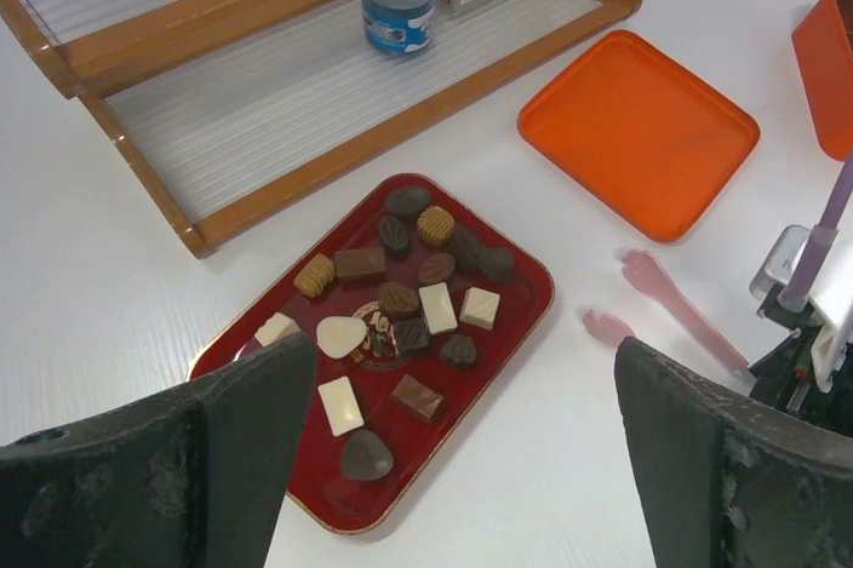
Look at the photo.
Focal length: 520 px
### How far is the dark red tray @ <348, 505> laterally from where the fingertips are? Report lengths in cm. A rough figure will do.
left 8

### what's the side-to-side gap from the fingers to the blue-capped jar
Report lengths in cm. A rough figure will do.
left 6

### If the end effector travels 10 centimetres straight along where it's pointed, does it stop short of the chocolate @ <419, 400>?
No.

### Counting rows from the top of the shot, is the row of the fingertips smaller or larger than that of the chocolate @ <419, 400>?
Smaller.

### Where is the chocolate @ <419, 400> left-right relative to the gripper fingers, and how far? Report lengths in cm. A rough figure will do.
left 4

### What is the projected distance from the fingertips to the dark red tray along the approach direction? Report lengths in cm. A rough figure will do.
2

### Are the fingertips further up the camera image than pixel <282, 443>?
Yes.

